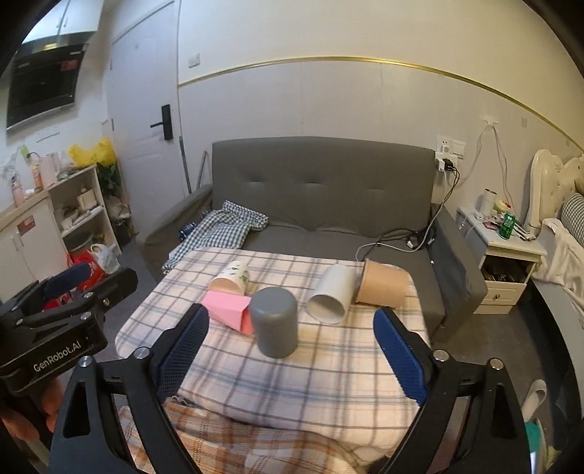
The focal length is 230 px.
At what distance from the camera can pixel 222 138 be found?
1.15 metres

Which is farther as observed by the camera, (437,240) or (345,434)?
(437,240)

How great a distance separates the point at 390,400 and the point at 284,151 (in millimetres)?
1036

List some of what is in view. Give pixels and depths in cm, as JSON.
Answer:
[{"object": "tan cup", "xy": [381, 287], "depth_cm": 37.0}, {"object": "white cup", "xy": [331, 293], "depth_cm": 35.4}, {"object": "pink cup", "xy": [229, 305], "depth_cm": 34.9}, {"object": "counter", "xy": [328, 368], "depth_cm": 30.3}, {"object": "grey cup", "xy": [274, 321], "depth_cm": 27.9}]

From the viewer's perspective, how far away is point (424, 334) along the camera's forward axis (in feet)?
1.10

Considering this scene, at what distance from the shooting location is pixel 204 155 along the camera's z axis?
122.2cm

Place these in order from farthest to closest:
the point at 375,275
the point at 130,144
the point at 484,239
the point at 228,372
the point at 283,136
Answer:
the point at 130,144
the point at 283,136
the point at 484,239
the point at 375,275
the point at 228,372

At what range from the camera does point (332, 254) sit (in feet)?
3.00

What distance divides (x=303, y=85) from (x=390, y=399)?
1.20 metres

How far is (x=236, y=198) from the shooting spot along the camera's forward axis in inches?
45.73

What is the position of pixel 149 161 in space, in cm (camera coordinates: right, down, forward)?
(-109.1, -63.8, 137.9)

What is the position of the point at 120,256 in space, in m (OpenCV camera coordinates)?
(-1.451, 0.098, 1.499)

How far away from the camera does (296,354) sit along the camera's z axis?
12.97 inches

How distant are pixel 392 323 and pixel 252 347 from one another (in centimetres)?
30.4

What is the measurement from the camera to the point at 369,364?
302 millimetres

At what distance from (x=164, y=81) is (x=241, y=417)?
1.72 m

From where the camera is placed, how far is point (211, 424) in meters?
0.21
